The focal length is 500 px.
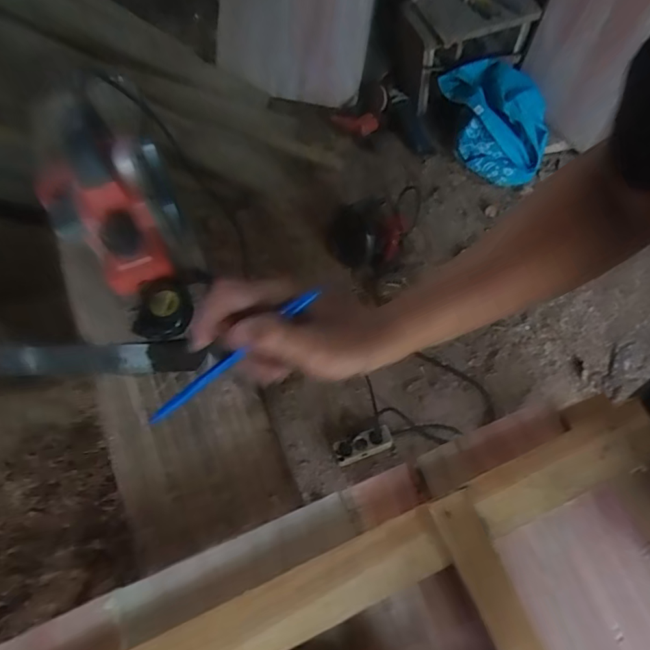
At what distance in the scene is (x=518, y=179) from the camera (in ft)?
5.258

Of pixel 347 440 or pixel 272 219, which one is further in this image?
pixel 272 219

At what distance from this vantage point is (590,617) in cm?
43.6

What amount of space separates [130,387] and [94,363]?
2.18 inches

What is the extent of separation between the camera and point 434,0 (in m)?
1.578

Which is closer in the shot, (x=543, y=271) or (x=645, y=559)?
(x=543, y=271)

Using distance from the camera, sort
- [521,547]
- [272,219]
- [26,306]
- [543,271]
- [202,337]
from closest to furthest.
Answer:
[202,337] → [543,271] → [521,547] → [26,306] → [272,219]

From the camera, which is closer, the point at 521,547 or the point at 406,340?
the point at 406,340

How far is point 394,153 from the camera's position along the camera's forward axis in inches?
67.74

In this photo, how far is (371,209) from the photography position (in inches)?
59.98

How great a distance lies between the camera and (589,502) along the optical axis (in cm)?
46.5

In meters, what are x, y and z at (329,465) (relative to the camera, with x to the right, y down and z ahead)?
(0.012, 0.357, 1.276)

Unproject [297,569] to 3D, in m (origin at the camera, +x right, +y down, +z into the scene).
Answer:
(-0.025, 0.222, 0.457)

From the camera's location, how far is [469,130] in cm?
157.9

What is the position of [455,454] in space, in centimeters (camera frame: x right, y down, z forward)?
(12.9, 12.8, 49.7)

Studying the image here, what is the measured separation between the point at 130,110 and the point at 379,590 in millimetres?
805

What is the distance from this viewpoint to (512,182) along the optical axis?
1.607 meters

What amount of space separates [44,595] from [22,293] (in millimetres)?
798

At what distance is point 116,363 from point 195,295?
0.126 m

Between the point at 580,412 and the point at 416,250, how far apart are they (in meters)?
1.120

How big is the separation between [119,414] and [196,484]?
0.427 ft

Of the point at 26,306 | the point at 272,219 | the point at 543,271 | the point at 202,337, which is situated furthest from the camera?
the point at 272,219

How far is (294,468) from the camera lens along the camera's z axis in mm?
1250
